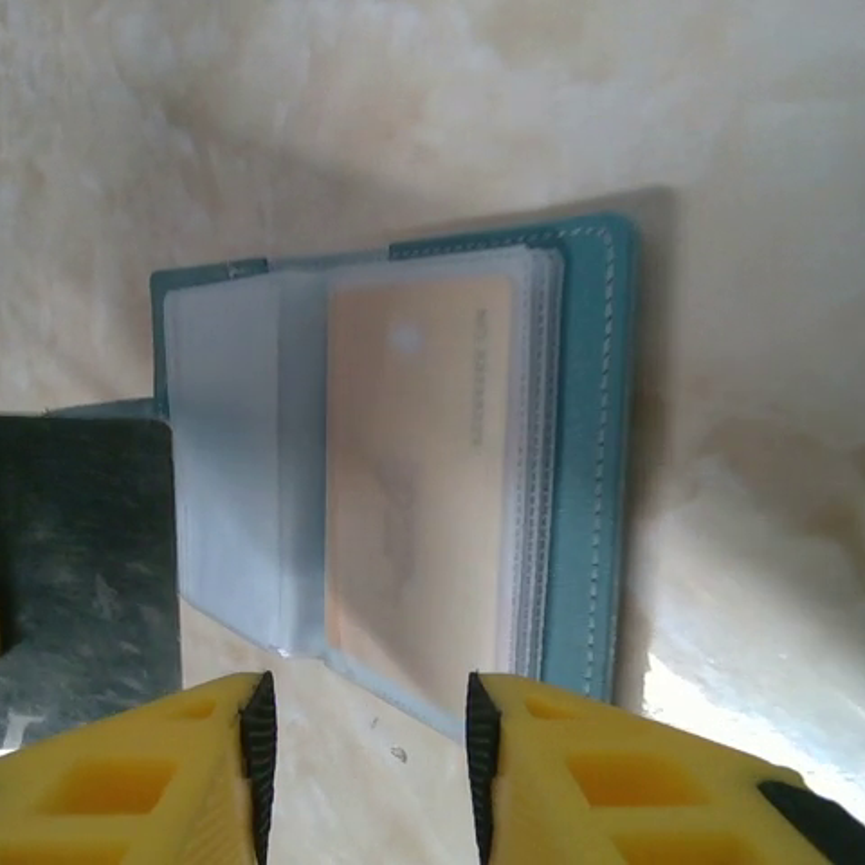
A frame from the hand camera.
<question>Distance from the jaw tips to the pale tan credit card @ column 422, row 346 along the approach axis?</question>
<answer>67 mm.</answer>
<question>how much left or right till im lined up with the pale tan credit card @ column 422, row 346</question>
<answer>Right: 11 mm.</answer>
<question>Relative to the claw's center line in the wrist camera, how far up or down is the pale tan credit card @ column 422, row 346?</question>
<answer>Up: 28 mm.</answer>
